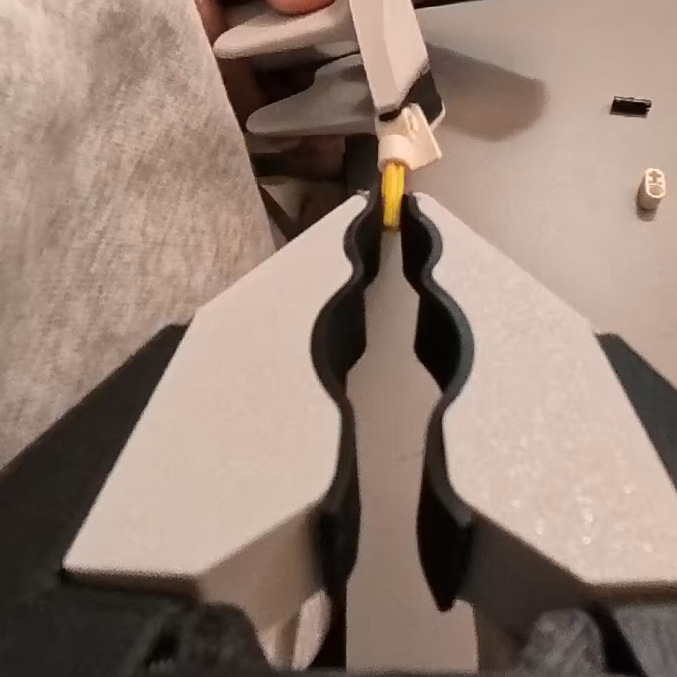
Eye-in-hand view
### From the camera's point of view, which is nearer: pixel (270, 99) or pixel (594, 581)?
Pixel (594, 581)

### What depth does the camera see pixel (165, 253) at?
17.0 centimetres

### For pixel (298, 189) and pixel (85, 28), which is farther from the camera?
Pixel (298, 189)

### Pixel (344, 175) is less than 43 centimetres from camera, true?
Yes

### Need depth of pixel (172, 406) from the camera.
8.5 centimetres

